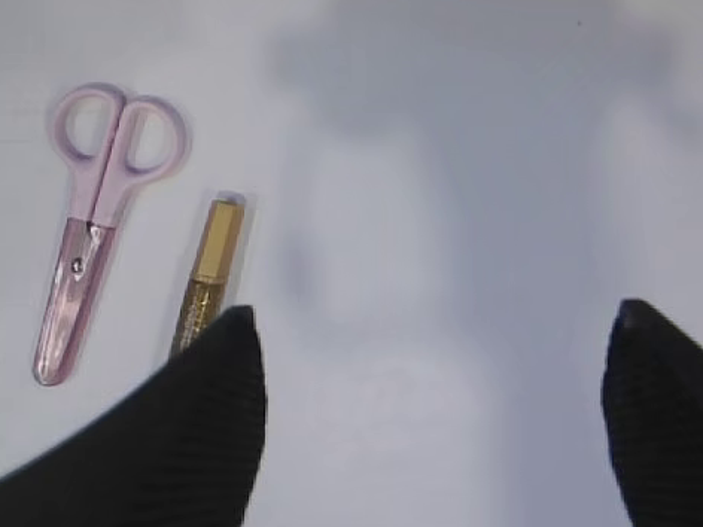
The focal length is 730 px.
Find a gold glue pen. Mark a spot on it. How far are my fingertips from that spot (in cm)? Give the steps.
Where the fingertips would meet: pixel (431, 323), depth ~ 12.1 cm
Gold glue pen: pixel (209, 273), depth ~ 29.2 cm
Forward = object depth - fingertip depth = 29.2 - 12.1 = 17.1 cm
Right of the fingertips ~ -9.0 cm
Down from the fingertips ~ 1.6 cm
Total distance = sqrt(forward**2 + right**2 + down**2) = sqrt(17.1**2 + (-9.0)**2 + 1.6**2) = 19.4 cm
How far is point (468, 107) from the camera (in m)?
0.31
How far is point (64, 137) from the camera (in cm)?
30.1
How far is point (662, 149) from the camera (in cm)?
30.8
